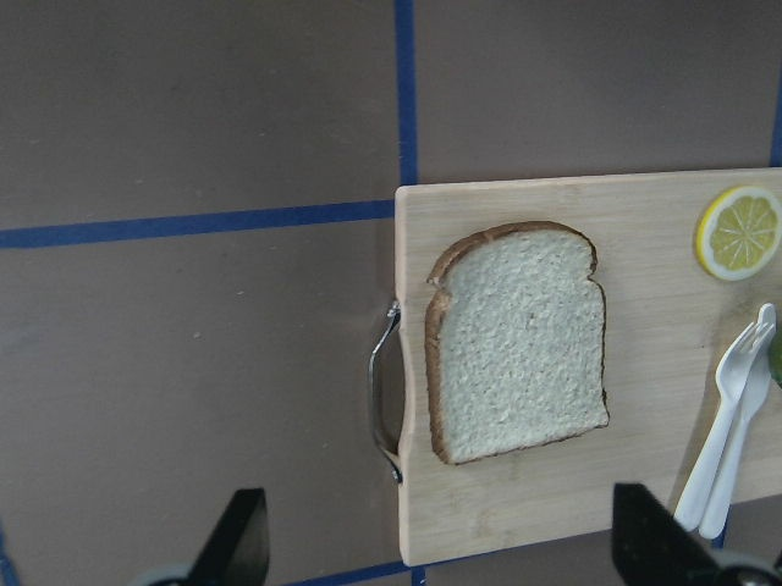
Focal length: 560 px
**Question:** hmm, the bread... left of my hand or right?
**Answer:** right

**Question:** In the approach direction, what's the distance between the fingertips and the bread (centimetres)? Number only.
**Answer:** 15.7

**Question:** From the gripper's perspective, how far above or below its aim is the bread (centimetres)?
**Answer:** 3.6 up

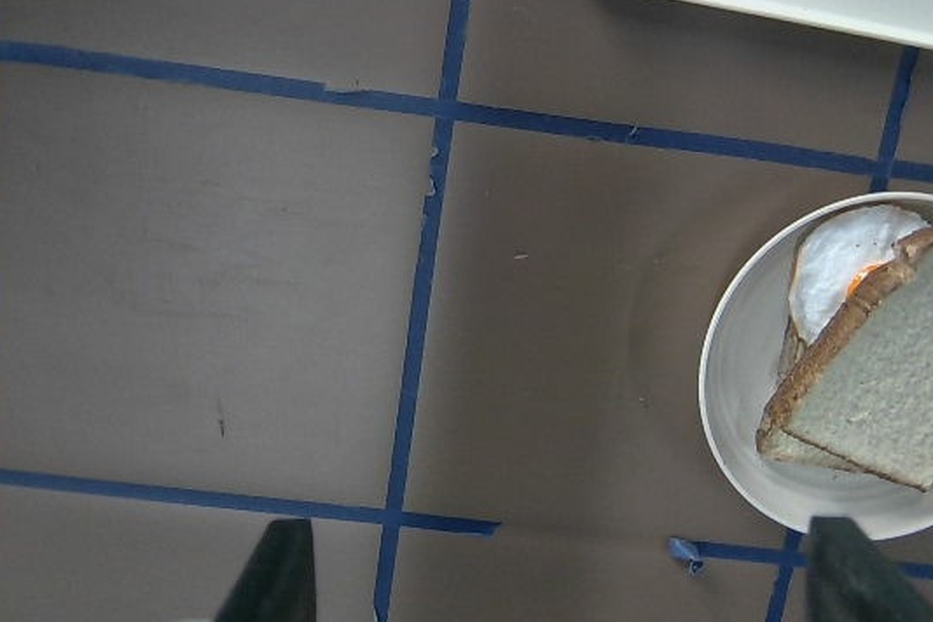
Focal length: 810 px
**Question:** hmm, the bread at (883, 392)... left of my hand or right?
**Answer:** right

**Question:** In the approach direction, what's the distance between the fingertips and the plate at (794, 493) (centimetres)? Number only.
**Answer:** 29.8

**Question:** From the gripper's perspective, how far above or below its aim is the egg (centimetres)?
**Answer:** 3.0 up

